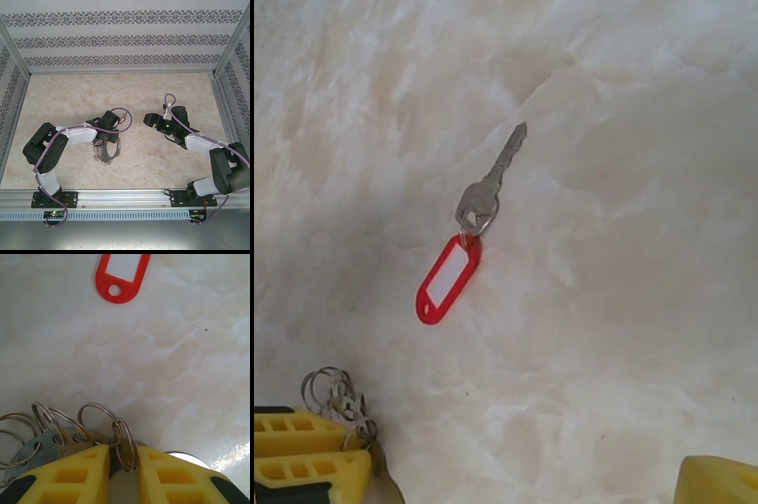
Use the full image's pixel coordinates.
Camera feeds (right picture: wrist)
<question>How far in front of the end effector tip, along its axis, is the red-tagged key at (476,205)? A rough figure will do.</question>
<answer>18 cm</answer>
